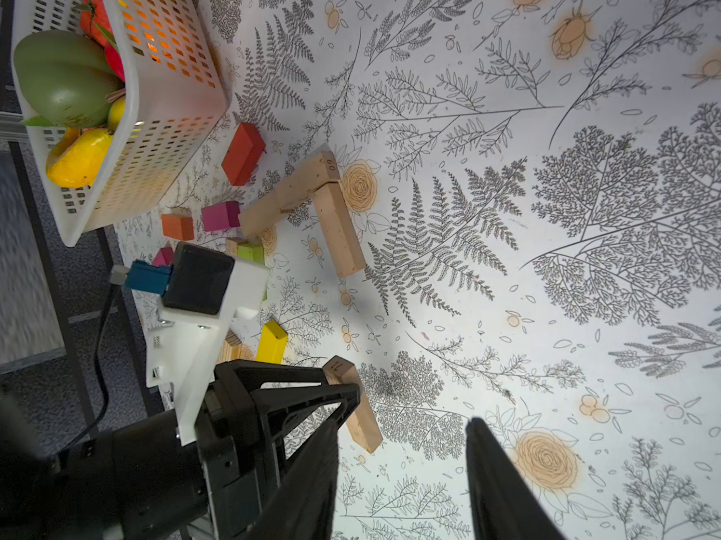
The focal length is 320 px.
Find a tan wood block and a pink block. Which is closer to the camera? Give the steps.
Tan wood block: at (343, 245), depth ≈ 28.1 cm
Pink block: at (218, 216), depth ≈ 38.7 cm
Compare the depths: 28.1 < 38.7
Closer to the camera: tan wood block
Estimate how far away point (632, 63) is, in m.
0.169
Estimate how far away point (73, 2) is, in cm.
40.3
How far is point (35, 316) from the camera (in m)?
0.567
